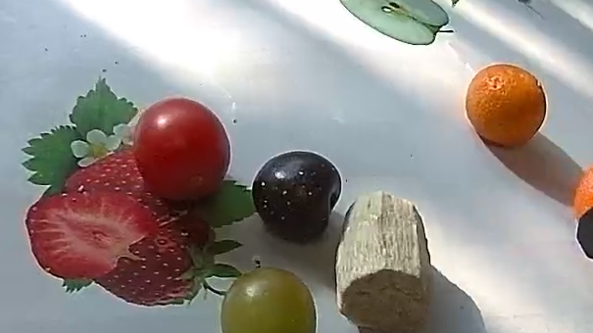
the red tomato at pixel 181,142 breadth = 2.9 centimetres
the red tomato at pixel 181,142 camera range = 17.4 centimetres
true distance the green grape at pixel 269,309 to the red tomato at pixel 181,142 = 5.8 centimetres
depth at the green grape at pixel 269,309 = 15.2 centimetres
